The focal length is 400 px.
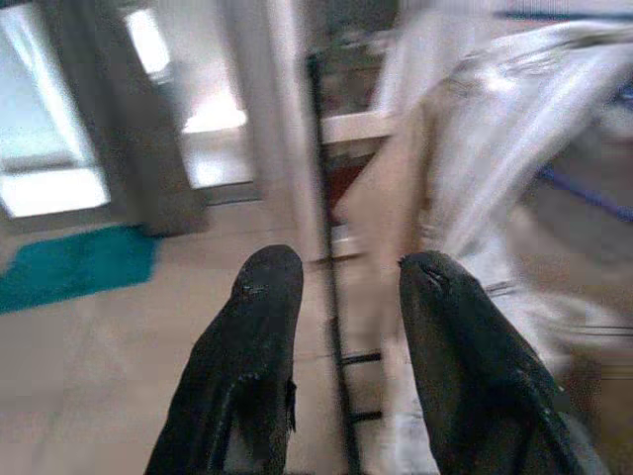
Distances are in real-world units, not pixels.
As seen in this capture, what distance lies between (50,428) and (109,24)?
94.4 centimetres

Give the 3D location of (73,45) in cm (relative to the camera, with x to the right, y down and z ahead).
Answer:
(-58.7, -45.4, 94.2)

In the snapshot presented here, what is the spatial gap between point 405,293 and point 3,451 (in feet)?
3.850

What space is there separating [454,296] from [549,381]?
0.020 m

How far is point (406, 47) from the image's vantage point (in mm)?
568

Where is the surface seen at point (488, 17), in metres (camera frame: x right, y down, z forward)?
(0.196, -0.258, 0.470)

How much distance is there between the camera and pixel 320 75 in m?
0.479

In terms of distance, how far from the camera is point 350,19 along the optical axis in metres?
0.888

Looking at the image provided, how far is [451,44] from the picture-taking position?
0.517 metres

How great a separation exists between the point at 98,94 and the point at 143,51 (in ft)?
0.525

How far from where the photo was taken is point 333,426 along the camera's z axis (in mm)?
874

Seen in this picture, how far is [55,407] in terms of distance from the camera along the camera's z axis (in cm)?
95.7

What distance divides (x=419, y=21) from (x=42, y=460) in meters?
1.124

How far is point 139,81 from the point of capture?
3.305 feet

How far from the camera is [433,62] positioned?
545 millimetres

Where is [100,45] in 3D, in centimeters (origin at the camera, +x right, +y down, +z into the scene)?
(-52.2, -45.3, 94.0)

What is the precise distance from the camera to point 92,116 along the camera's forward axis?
3.411ft

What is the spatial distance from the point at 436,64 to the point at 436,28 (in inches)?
1.77
